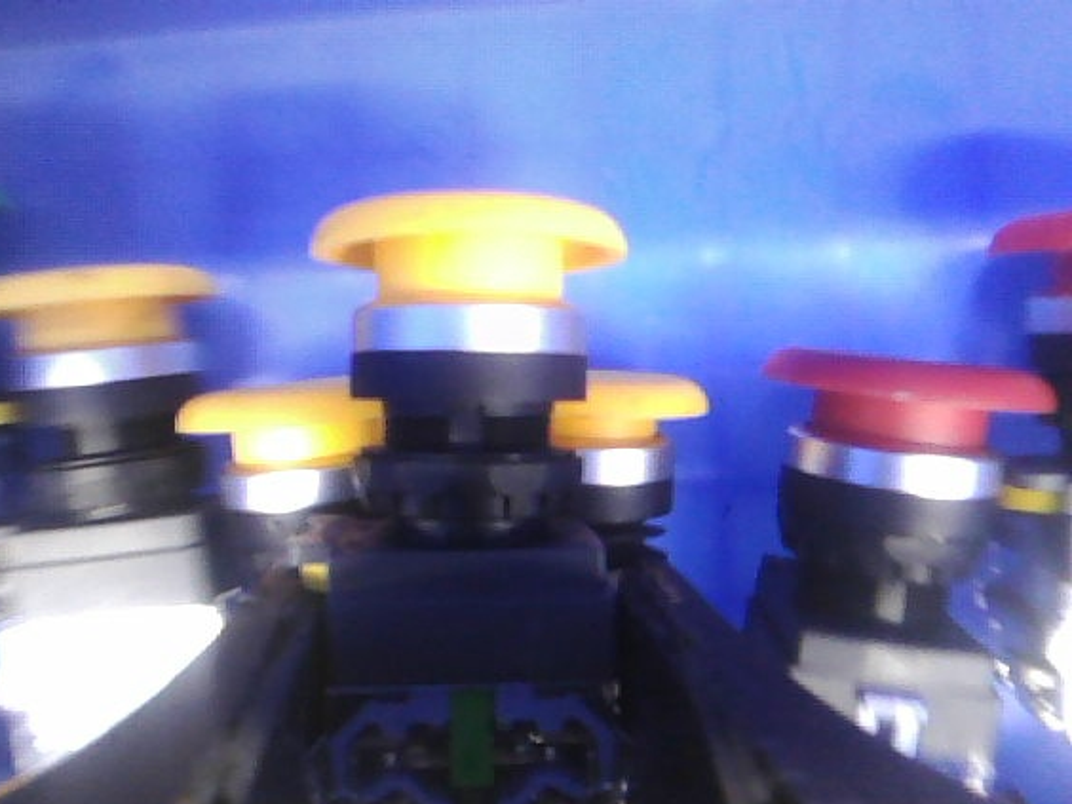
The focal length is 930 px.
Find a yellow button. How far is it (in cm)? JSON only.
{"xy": [90, 305], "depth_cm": 14.5}
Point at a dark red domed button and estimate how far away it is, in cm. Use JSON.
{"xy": [896, 403], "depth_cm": 13.2}
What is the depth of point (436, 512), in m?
0.10
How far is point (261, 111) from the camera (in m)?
0.17
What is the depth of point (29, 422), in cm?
15.2
